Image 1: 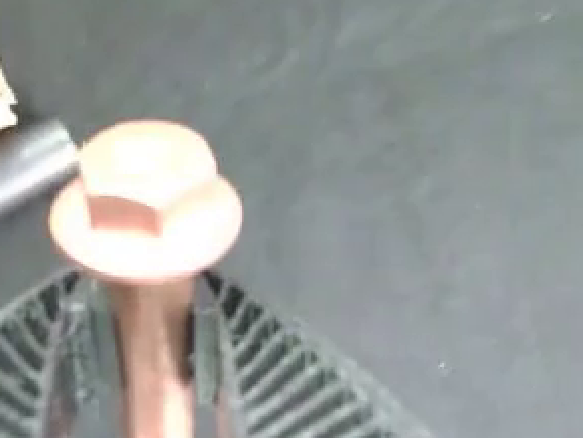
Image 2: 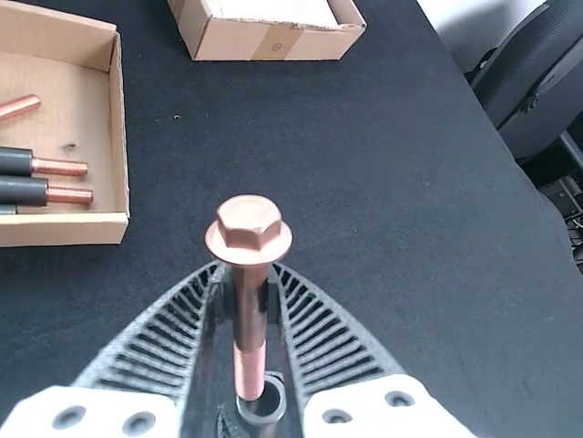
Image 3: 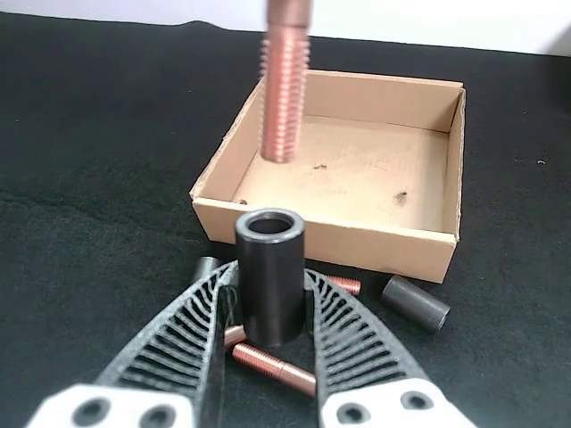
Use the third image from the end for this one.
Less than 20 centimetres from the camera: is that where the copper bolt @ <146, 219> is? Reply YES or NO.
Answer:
YES
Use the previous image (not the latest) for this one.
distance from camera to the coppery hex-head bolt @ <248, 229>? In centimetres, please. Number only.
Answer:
10.4
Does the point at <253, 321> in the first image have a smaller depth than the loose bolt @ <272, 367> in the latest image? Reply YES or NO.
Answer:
YES
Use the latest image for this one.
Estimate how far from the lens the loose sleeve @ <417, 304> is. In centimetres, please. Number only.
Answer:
24.1
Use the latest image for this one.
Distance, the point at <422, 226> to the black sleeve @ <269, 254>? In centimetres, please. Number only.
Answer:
21.7
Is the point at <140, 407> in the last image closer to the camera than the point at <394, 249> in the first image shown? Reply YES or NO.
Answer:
YES
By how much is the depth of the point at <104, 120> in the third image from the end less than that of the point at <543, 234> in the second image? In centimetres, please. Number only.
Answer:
27.3
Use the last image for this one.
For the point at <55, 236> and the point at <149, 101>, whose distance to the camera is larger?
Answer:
point at <149, 101>
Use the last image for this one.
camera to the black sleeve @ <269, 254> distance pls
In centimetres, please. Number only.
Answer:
11.2
